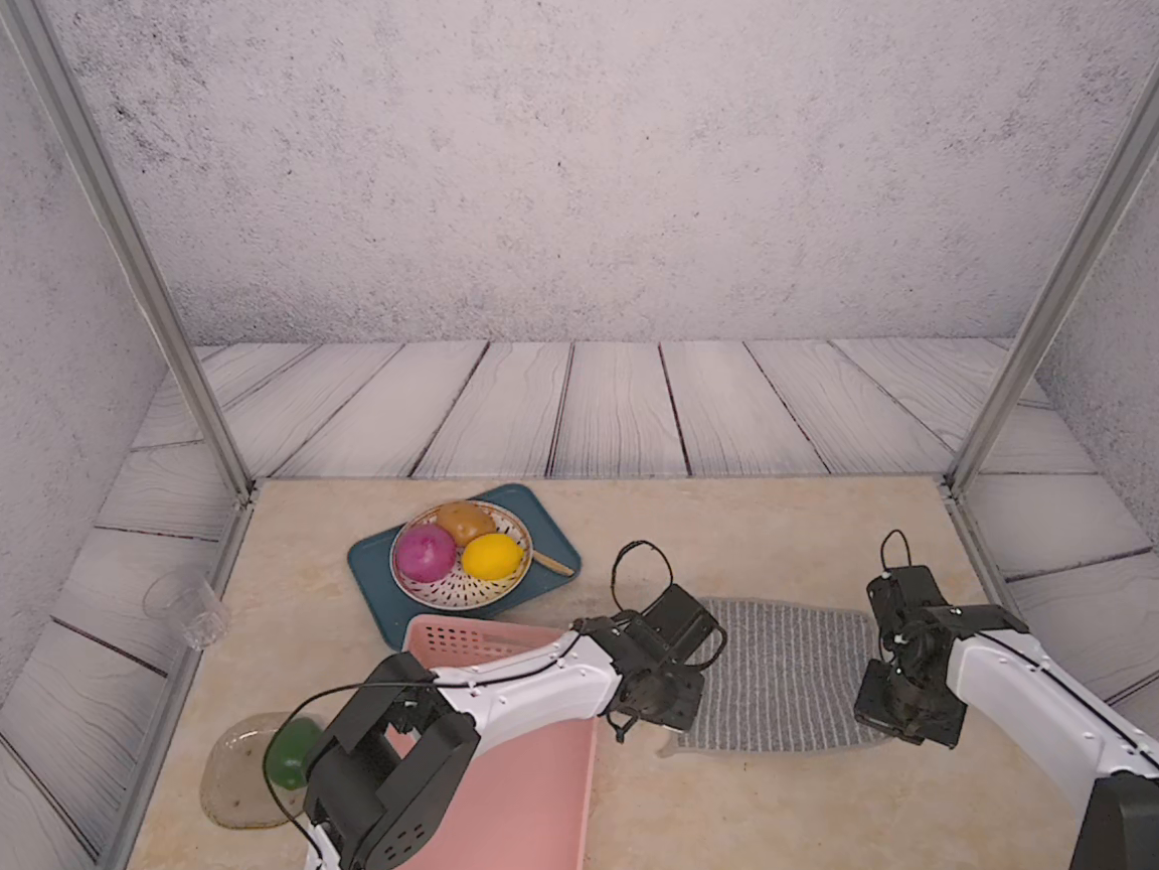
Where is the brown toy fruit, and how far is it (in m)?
(466, 522), 1.110 m
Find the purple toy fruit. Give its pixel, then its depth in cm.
(424, 552), 105.7 cm
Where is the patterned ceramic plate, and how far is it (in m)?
(457, 591), 1.084 m
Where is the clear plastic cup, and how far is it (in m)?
(186, 599), 1.048 m
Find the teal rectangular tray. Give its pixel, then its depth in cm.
(544, 536), 115.4 cm
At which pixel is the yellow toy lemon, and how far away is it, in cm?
(489, 556), 108.3 cm
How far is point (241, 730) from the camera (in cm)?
94.4
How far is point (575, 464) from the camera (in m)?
1.258
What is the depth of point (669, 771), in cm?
92.2
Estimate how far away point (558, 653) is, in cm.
63.3
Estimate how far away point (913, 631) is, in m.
0.654
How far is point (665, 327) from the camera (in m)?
1.062
